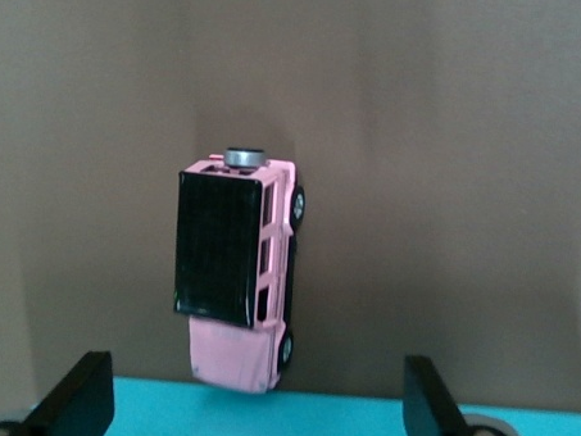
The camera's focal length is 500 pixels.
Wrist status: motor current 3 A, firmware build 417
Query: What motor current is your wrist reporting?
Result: 3 A
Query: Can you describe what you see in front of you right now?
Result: A pink toy jeep with a black roof and black tyres sits against a plain brownish-grey surface, with its hood pointing toward the bottom of the view. A bright turquoise strip runs along the bottom edge. My two black gripper fingers show at the lower left and lower right.
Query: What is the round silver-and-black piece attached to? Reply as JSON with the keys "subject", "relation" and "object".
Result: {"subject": "round silver-and-black piece", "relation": "on", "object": "back end of the pink toy jeep"}
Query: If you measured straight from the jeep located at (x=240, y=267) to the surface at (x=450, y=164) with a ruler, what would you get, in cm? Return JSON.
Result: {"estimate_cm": 10.8}
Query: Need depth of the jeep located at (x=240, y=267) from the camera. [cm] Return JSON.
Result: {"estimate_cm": 21.8}
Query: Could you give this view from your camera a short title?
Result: Pink toy jeep, black roof
